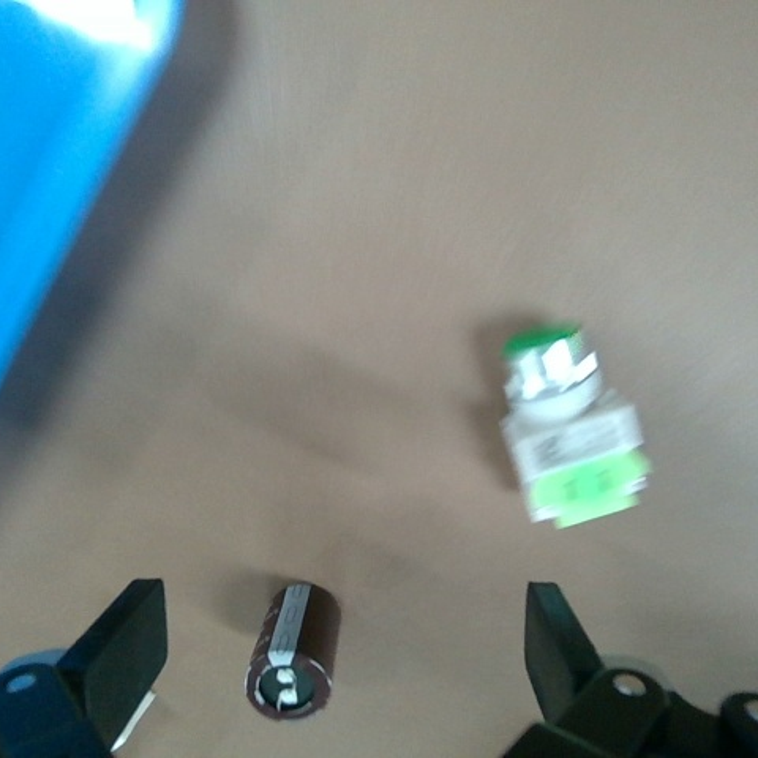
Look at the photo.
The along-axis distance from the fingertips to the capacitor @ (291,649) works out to 4 centimeters.
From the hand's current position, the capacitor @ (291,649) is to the left.
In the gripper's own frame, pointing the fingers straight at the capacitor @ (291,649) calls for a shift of 2 centimeters to the left and 3 centimeters down.
